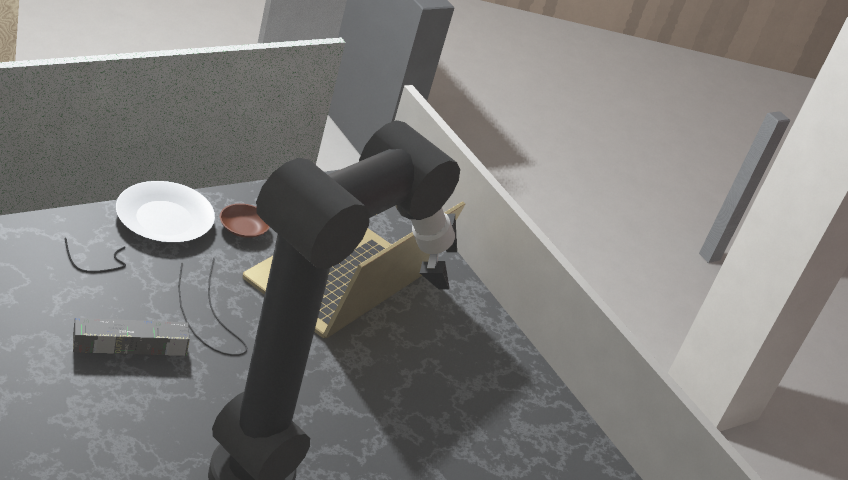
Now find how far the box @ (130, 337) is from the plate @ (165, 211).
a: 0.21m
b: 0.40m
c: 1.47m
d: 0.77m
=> b
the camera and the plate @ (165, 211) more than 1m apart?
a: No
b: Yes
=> b
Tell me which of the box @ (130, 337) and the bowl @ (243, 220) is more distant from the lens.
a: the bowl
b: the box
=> a
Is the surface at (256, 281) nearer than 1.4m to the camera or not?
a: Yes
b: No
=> b
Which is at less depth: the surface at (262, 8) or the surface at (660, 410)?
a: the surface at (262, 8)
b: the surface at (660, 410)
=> b
